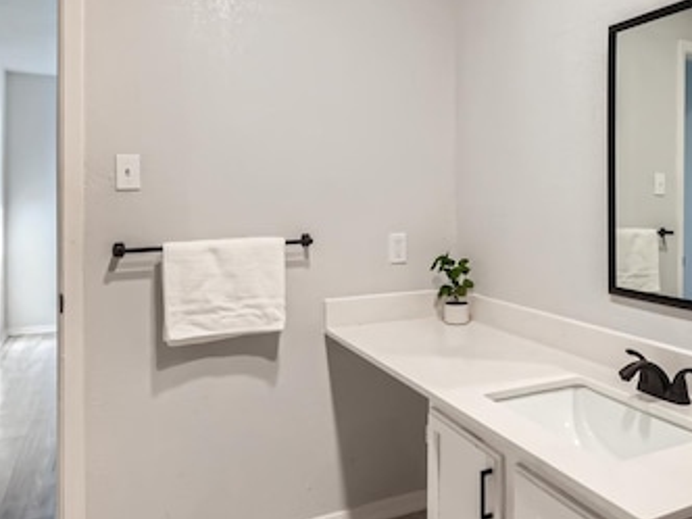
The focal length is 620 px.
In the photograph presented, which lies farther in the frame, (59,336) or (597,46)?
(59,336)

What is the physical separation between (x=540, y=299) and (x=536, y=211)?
0.29m

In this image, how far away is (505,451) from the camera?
4.40ft

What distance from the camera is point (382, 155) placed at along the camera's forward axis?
235 cm

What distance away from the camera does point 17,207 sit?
20.9 ft

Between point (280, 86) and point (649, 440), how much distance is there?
5.24 ft

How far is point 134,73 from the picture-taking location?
203cm

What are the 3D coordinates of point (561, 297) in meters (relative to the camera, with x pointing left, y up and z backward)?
(-0.69, -0.12, -1.91)

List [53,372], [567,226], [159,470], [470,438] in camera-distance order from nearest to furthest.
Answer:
[470,438], [567,226], [159,470], [53,372]

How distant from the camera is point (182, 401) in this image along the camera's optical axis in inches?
86.4

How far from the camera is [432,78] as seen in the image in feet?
7.87

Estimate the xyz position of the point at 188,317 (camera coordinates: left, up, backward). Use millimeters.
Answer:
(475, -172, -2076)

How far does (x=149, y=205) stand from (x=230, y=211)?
0.82ft

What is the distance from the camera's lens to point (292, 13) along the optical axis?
2.18 m

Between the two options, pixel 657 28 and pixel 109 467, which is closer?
pixel 657 28

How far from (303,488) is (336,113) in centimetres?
136

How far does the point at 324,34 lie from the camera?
2.22 m

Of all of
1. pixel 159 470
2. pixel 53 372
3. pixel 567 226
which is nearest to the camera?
pixel 567 226

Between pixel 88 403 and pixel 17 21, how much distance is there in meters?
3.43

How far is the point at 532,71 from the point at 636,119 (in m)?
0.50

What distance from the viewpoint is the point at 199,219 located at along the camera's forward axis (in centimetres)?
215

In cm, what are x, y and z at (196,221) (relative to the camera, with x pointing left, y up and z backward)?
(47, 13, -215)
